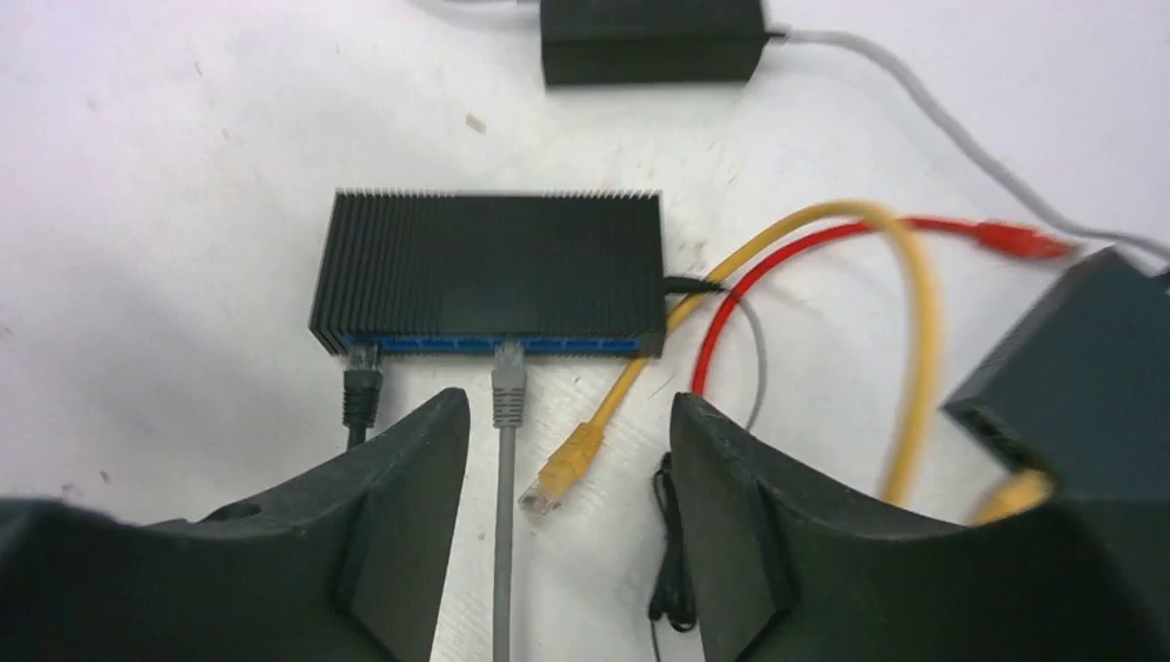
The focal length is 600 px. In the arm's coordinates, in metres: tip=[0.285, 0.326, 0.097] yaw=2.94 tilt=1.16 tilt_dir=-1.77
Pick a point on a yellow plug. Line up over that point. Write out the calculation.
Yellow plug: pixel (566, 468)
Spot straight below the gripper: (571, 440)
Error right in the picture ≈ -0.002 m
Error up in the picture ≈ -0.011 m
Picture right, in the arm's axes = (cos(yaw), sin(yaw)) = (cos(2.94), sin(2.94)) = (-0.980, 0.200)
Picture up, in the arm's axes = (-sin(yaw), cos(yaw)) = (-0.200, -0.980)
Move = error right * picture right + error up * picture up = -0.002 * (-0.980, 0.200) + (-0.011) * (-0.200, -0.980) = (0.004, 0.010) m
Goal = tip + move = (0.285, 0.326) + (0.004, 0.010) = (0.289, 0.336) m
Length of the move = sqrt(0.004^2 + 0.010^2) = 0.011 m
Lined up before the move (within 0.02 m)? 0.011 < 0.02, so yes
